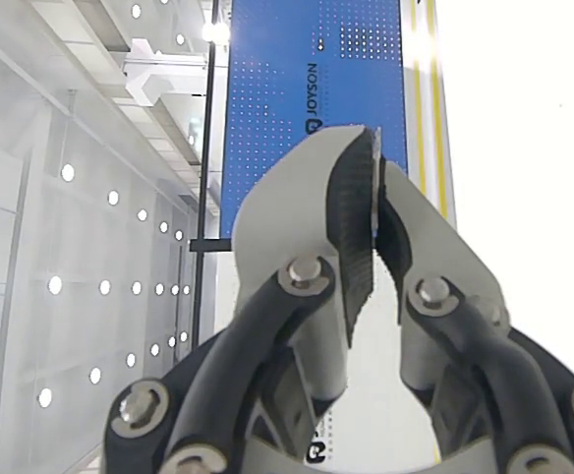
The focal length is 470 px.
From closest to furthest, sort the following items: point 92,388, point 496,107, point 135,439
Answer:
point 135,439
point 496,107
point 92,388

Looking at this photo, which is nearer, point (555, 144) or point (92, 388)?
point (555, 144)

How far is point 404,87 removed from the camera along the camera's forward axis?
2.34 metres

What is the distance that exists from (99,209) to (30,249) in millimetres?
1246

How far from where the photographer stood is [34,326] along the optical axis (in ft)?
17.58

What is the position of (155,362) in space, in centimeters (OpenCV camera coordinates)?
(-190.5, 183.2, 776.5)

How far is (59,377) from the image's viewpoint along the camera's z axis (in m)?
5.73

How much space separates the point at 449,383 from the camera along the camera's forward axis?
0.274 feet

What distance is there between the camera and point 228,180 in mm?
2268

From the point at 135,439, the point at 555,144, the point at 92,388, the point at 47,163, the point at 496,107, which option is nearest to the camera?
the point at 135,439

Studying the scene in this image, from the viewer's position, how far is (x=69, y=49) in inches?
234.03

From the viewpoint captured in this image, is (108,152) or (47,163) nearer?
(47,163)

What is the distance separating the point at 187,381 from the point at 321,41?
248.3 centimetres

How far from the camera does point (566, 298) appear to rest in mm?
275

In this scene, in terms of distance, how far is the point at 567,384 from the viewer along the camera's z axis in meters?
0.08

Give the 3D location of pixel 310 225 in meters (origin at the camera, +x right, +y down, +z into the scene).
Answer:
(0.005, -0.002, 0.102)

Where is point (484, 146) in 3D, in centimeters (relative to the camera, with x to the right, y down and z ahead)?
(17.6, -8.0, 39.7)

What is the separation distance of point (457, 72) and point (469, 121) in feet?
0.21

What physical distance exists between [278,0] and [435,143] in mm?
1107

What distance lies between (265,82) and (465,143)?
79.23 inches

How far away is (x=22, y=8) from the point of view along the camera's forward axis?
5134 mm

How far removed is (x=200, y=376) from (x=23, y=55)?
609.9 cm
